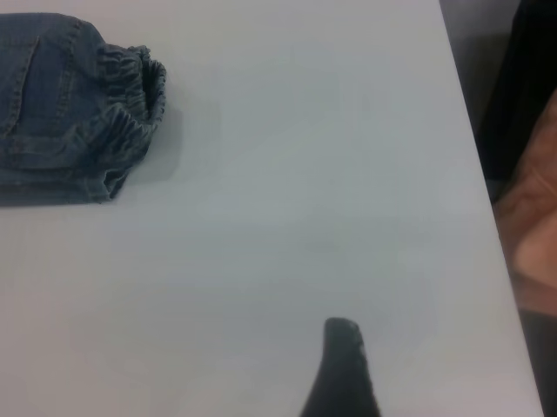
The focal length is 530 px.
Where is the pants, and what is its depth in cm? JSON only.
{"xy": [62, 113], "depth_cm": 51.6}
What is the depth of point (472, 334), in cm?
42.8
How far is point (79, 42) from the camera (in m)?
0.518
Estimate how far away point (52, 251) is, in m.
0.470
